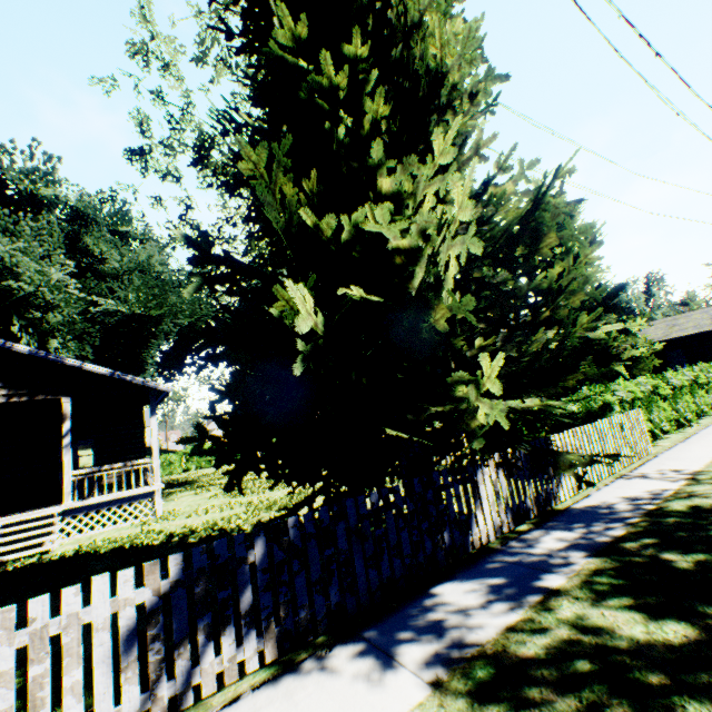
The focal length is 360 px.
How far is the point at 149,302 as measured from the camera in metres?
28.6

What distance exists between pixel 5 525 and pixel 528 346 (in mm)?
14784

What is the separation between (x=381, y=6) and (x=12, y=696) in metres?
9.86

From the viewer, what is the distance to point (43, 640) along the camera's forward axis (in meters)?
2.69

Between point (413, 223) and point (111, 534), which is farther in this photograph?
point (111, 534)

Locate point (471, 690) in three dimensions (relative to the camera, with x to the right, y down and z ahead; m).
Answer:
(0.88, 2.54, 2.71)

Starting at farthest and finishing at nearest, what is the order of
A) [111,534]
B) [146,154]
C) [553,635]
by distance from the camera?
[146,154] > [111,534] > [553,635]

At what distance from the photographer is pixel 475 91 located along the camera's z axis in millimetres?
5520

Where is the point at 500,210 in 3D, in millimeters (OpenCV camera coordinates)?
(2025, -2041, 5004)

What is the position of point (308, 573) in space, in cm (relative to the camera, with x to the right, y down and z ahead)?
(-75, 344, 562)

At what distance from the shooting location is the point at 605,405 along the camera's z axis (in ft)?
31.2

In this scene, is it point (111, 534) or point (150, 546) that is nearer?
point (150, 546)

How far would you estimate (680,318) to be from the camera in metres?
29.9

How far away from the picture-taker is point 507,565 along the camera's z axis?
15.1 ft

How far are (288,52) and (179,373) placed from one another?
50878 millimetres

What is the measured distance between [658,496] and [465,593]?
4581 mm

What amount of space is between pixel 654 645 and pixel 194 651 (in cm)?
448

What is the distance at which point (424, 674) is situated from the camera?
295 cm

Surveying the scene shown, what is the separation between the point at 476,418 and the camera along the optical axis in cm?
397

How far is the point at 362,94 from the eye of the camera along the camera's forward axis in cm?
528

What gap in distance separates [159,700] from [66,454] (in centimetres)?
1154

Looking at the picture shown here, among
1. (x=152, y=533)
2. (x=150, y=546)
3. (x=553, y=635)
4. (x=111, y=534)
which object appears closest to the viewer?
(x=553, y=635)

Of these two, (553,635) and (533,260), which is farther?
(533,260)
